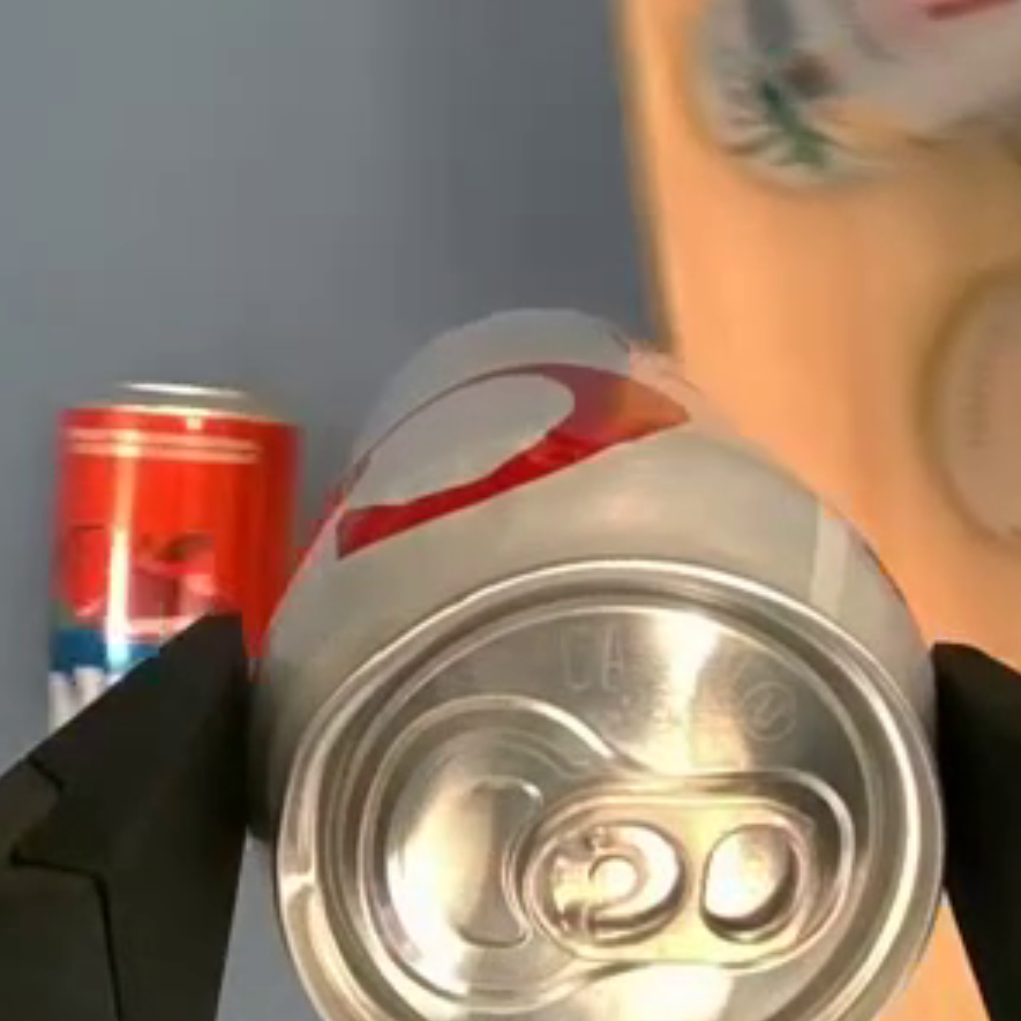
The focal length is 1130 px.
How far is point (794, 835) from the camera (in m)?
0.09
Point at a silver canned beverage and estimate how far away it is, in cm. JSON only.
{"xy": [597, 697], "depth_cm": 8.4}
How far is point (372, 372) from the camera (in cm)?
35.0
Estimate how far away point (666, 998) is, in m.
0.09
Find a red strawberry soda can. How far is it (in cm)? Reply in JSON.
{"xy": [181, 458], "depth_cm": 27.9}
